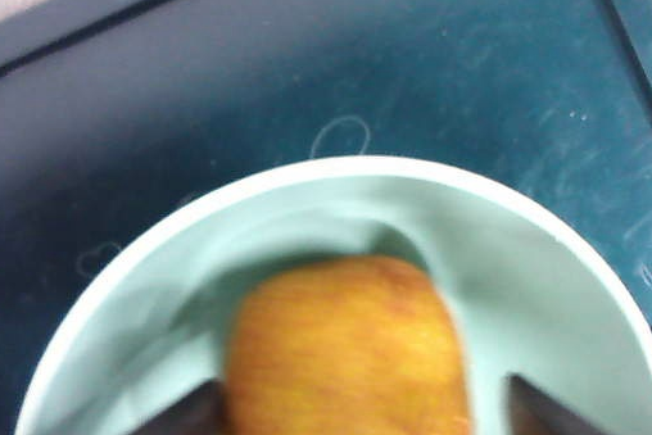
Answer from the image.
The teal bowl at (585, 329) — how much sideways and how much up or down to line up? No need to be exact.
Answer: Right by 47mm and up by 11mm
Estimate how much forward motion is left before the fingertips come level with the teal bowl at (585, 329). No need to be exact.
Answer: 8mm
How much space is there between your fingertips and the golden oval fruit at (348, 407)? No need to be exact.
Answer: 8mm
